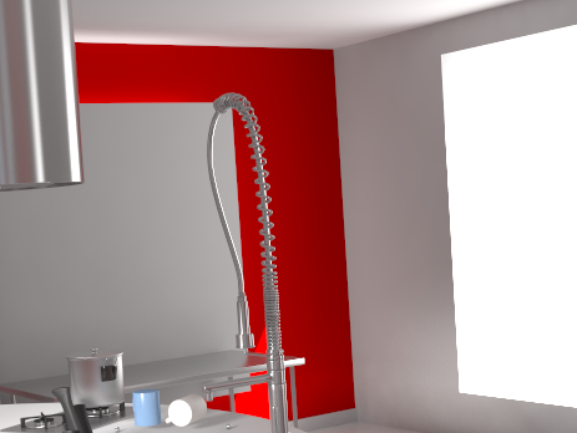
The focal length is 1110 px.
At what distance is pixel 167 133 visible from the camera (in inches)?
259

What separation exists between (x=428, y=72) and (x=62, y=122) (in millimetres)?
4011

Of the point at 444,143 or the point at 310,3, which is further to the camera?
the point at 444,143

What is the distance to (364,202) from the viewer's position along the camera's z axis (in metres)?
7.62

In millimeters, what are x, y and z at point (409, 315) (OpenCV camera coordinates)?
(786, 652, 7327)

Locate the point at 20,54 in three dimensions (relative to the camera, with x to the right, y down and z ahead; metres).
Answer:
(-0.81, -0.49, 3.32)

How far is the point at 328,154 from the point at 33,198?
2.41 meters

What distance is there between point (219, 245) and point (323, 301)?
1164 millimetres

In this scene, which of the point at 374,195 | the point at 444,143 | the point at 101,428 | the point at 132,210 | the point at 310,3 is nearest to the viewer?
the point at 101,428

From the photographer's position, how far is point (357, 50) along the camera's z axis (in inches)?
299

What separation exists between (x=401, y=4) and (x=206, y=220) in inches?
66.9

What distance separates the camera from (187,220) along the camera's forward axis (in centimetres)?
665

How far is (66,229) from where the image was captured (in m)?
6.15

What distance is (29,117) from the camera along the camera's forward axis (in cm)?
333

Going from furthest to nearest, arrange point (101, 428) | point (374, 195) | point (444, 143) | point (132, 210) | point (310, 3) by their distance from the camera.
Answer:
point (374, 195) > point (444, 143) > point (132, 210) > point (310, 3) > point (101, 428)

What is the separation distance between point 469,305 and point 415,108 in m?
1.29

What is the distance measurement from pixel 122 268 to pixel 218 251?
68 centimetres

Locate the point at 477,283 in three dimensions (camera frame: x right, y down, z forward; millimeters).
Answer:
(1191, 427, 7135)

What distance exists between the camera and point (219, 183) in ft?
22.3

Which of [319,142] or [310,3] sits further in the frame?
[319,142]

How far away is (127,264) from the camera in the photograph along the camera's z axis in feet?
20.9

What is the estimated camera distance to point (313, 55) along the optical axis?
7.67 m

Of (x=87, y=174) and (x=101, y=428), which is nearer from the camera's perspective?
(x=101, y=428)
